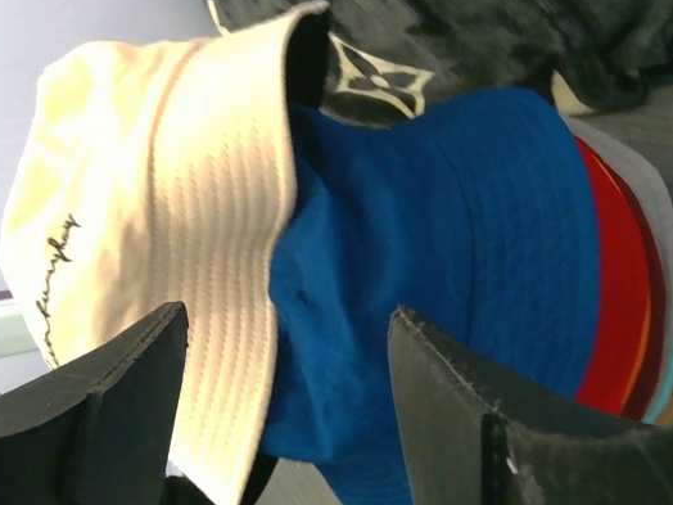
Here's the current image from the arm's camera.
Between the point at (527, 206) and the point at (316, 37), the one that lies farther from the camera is the point at (316, 37).
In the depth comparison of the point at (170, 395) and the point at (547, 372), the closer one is the point at (170, 395).
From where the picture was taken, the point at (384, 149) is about 24 cm away.
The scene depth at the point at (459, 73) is 46 cm.
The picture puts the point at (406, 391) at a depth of 12 cm.
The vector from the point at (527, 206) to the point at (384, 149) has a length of 6 cm.
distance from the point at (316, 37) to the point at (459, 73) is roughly 23 cm
